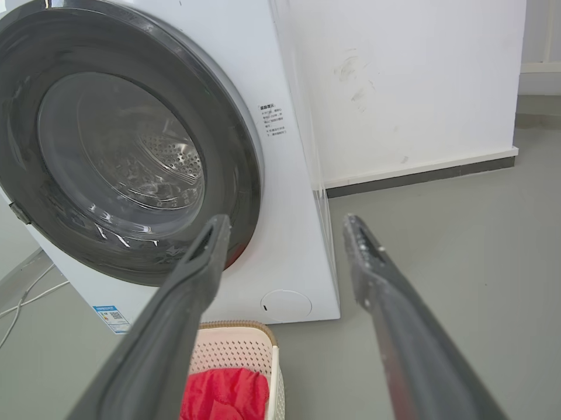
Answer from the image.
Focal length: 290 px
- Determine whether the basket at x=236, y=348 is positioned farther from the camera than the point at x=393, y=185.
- No
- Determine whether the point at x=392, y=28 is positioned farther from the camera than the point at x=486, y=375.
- Yes
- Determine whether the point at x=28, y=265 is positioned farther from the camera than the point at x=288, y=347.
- Yes
